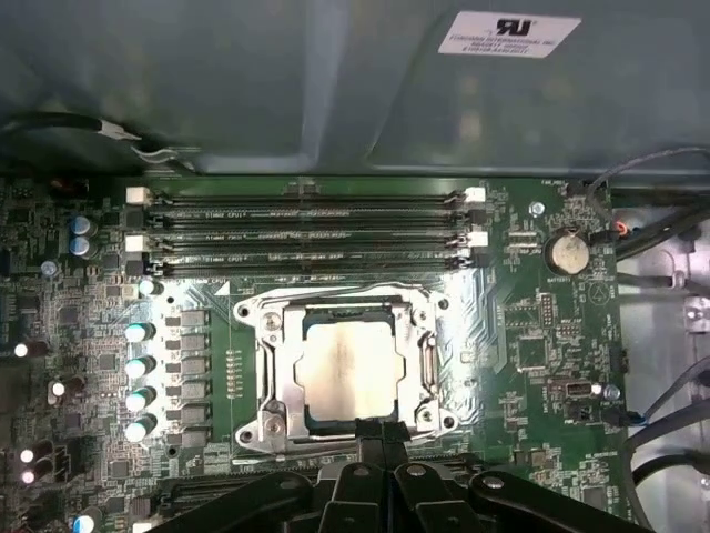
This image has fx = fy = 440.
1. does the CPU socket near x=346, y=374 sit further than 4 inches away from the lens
Yes
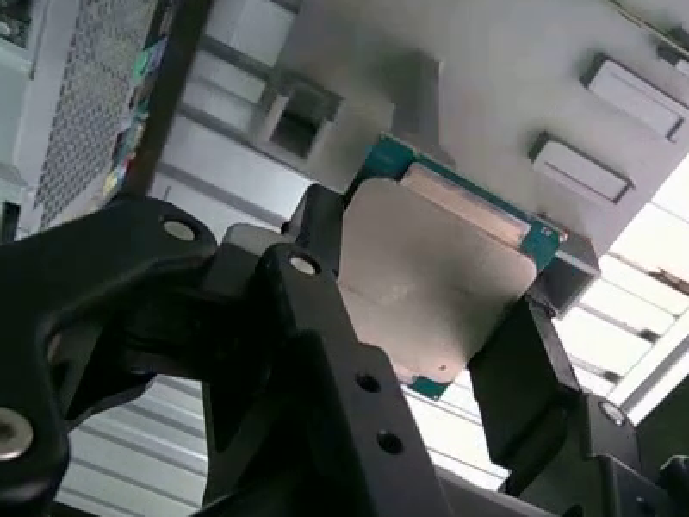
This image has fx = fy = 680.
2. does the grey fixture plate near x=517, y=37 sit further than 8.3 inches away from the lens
Yes
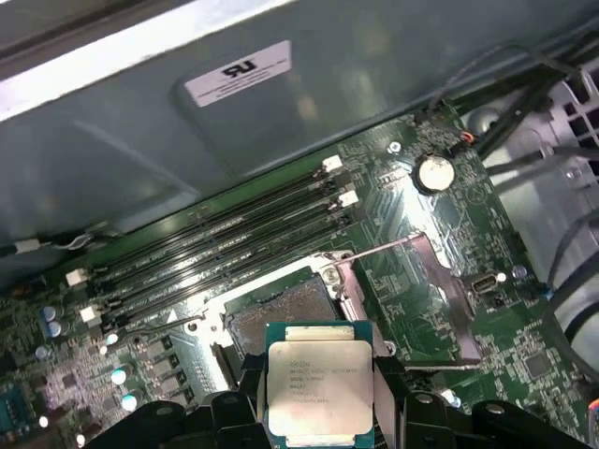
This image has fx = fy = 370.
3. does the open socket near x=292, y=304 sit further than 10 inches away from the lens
No
